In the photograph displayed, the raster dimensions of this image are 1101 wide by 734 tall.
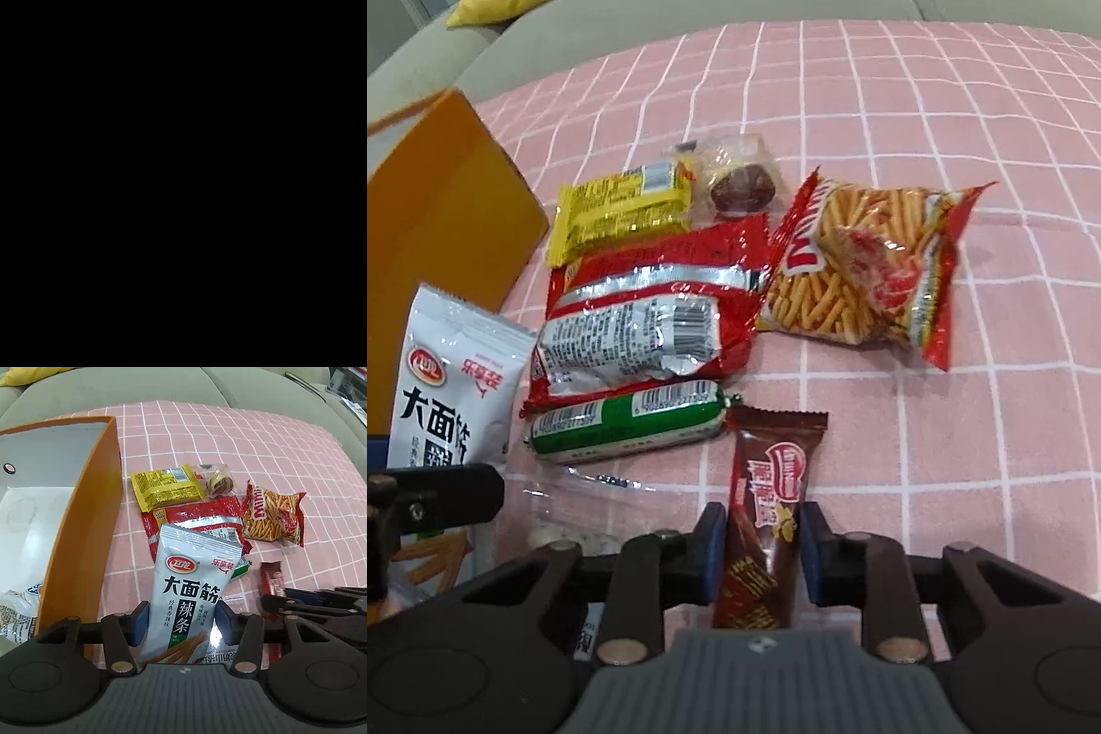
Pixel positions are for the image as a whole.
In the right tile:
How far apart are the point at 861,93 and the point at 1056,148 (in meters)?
0.131

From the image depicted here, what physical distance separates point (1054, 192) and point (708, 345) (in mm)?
202

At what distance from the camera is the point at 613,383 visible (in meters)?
0.197

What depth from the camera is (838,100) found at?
27.2 centimetres

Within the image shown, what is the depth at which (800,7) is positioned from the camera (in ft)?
1.282

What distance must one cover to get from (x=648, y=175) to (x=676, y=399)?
0.482 ft

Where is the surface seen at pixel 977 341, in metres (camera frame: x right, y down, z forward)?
(0.099, -0.011, 0.177)

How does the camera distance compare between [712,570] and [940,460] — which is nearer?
[712,570]

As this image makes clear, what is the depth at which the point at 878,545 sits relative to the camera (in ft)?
0.287

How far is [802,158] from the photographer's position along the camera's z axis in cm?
24.9

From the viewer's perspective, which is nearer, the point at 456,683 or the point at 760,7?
the point at 456,683

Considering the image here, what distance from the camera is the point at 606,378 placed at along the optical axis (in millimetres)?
196

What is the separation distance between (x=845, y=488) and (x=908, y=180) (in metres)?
0.163

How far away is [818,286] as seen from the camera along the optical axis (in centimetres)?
18.2

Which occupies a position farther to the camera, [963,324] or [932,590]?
[963,324]

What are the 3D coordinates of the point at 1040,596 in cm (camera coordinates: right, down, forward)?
(5.3, 3.9, 6.3)

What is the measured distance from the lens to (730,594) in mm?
124
